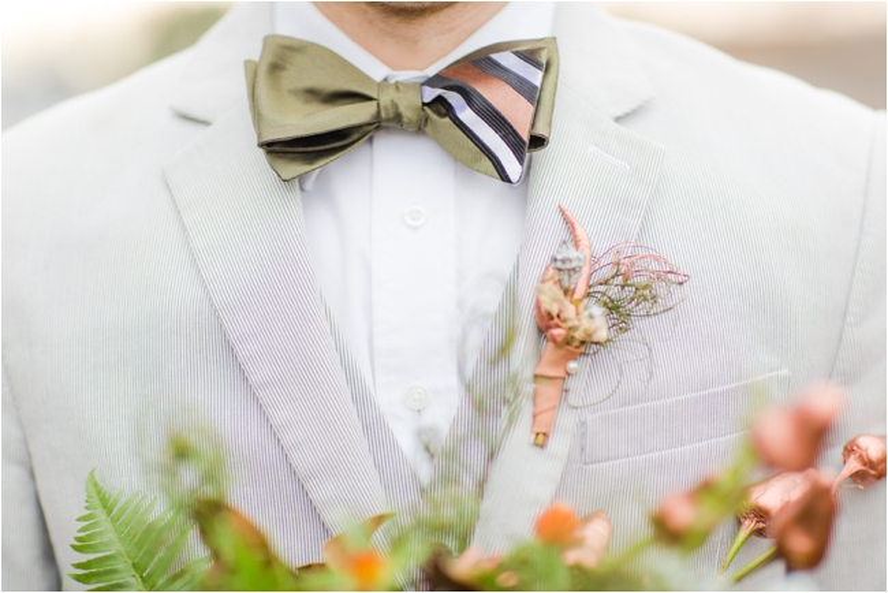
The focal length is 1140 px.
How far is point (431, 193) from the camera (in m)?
0.491
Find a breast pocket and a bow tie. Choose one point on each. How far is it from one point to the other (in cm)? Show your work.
Breast pocket: pixel (676, 420), depth ≈ 46.3 cm
Bow tie: pixel (436, 107), depth ≈ 48.9 cm
Difference in the image plane ≈ 16.4 cm
Depth difference = 48.9 - 46.3 = 2.6 cm
Total distance = √(difference in the image plane² + depth difference²) = √(16.4² + 2.6²) = 16.6 cm
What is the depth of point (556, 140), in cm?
48.1
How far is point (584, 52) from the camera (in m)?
0.517
